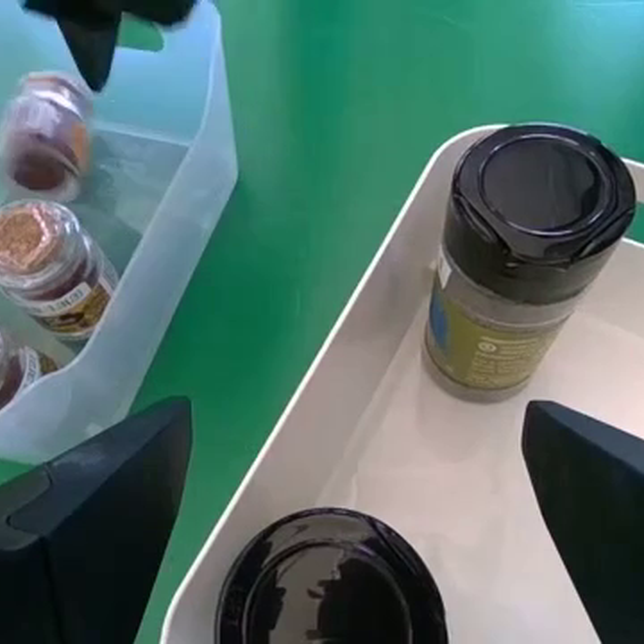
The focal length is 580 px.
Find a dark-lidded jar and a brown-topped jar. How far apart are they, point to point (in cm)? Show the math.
Dark-lidded jar: pixel (330, 571), depth ≈ 11.2 cm
Brown-topped jar: pixel (45, 138), depth ≈ 27.4 cm
Difference across the image ≈ 18.5 cm
Depth difference = 27.4 - 11.2 = 16.2 cm
Straight-line distance = sqrt(difference across the image^2 + depth difference^2) = sqrt(18.5^2 + 16.2^2) = 24.6 cm
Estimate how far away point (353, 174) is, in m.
0.287
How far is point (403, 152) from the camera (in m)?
0.289
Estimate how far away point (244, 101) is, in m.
0.316
